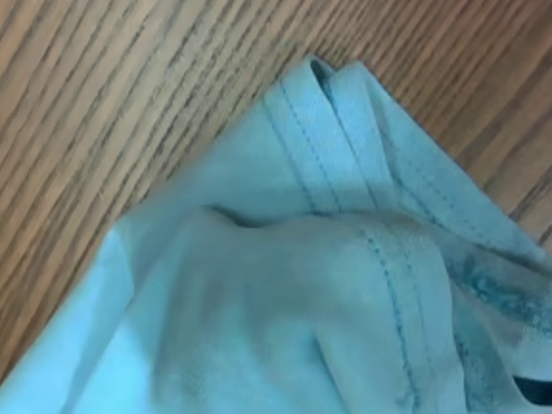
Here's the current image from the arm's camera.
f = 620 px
Say which is nearer to the lens: the spot at pixel (526, 192) or the bunched hem near (378, 315).
The bunched hem near (378, 315)
How far is the spot at pixel (39, 12) from the bunched hem near (378, 315)?
0.141 metres
ok so the spot at pixel (413, 27) and the spot at pixel (407, 242), which one is further away from the camera in this shot
The spot at pixel (413, 27)
Camera-to-spot at pixel (39, 12) range?
0.197 metres
In this picture, how far from the camera is the spot at pixel (541, 131)?
0.198 metres
Straight-line distance, the spot at pixel (104, 91) to the spot at pixel (413, 27)?
0.095 metres
Tell me how far into the scene the spot at pixel (104, 91) sits, measured from the camera.
0.200 metres
Give me the depth of the spot at pixel (372, 85).
0.193 metres
